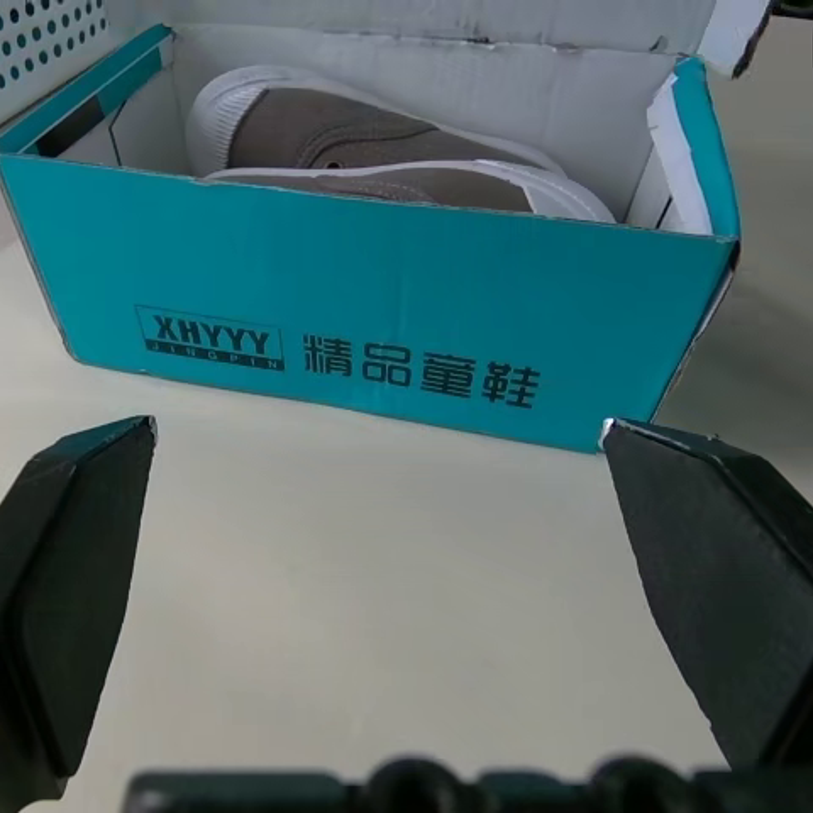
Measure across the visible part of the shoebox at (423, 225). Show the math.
Real span ≈ 19.3 cm
Edges: (17, 225), (739, 225)
Span in the image = 739 - 17 = 722 px
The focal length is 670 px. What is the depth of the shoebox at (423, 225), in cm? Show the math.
Depth = focal length * real span / span in the image = 670 * 19.3 / 722 = 17.9 cm
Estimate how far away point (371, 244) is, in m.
0.166
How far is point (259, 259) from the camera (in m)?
0.178
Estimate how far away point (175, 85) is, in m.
0.260
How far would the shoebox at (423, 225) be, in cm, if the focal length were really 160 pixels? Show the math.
Depth = focal length * real span / span in the image = 160 * 19.3 / 722 = 4.3 cm
